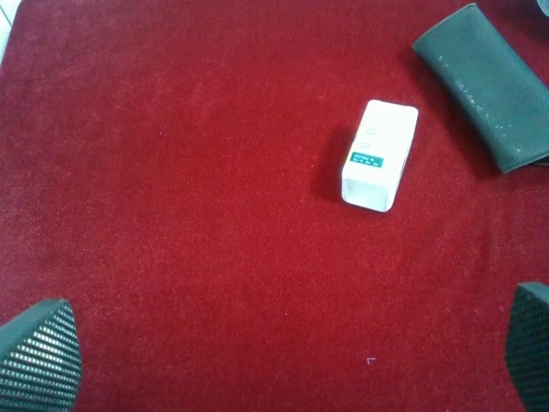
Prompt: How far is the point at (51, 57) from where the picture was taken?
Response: Its depth is about 21.2 inches.

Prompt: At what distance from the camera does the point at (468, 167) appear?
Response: It's about 17.1 inches away.

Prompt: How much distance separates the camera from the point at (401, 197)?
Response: It's roughly 16.7 inches from the lens.

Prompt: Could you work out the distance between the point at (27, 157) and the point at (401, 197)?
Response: They're about 12.9 inches apart.

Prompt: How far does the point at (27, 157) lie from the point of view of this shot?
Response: About 18.4 inches.

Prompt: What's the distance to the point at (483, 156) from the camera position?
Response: I'd estimate 17.4 inches.

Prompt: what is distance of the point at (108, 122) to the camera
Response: Depth: 19.1 inches.

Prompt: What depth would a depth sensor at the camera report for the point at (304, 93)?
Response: The depth is 19.4 inches.

